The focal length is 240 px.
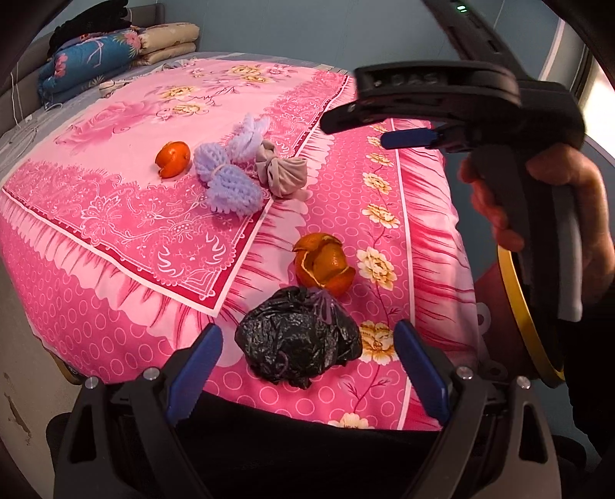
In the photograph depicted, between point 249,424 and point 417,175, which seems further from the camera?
point 417,175

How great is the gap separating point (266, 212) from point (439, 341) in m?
0.239

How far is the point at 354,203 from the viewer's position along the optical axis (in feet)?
1.015

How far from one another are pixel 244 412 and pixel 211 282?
0.112 metres

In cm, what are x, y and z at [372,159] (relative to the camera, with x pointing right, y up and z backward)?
(12.1, 18.9, -40.2)

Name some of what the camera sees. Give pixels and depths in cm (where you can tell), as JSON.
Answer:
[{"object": "orange peel", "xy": [325, 265], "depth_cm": 20.7}, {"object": "crumpled black plastic bag", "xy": [298, 342], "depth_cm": 13.2}, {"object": "beige knotted bag", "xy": [283, 173], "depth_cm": 26.3}, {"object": "yellow-rimmed bin", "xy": [527, 319]}, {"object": "pink flowered bedspread", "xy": [115, 200], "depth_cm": 22.6}]

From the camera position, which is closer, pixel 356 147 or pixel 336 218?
pixel 336 218

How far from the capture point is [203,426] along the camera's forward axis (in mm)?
123

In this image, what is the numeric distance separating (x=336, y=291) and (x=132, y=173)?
329 millimetres

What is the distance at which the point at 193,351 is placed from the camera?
0.086 metres

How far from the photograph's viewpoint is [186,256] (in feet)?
0.670

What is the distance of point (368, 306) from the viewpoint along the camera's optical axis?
218 mm

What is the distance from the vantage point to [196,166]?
26.0cm

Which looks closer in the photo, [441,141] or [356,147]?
[441,141]

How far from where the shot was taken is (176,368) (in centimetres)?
7.4

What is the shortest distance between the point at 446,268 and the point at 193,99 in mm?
671

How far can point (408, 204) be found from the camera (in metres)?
0.344

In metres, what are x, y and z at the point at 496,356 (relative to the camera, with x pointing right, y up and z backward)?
(0.261, -0.132, -0.228)
